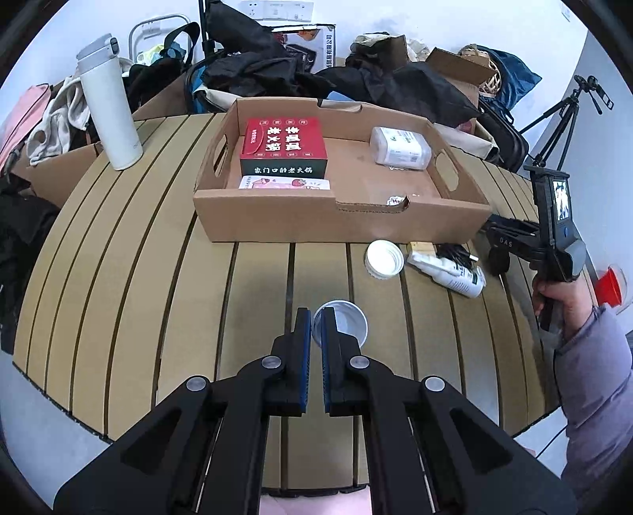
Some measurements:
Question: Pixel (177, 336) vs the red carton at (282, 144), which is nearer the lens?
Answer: pixel (177, 336)

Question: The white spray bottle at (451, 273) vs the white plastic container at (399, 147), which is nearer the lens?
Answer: the white spray bottle

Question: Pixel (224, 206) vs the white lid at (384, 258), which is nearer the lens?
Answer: pixel (224, 206)

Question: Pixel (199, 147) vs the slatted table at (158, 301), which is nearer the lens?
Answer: the slatted table at (158, 301)

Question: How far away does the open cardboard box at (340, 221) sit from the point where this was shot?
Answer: 224 millimeters

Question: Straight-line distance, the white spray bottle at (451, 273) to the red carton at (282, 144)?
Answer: 248 millimeters

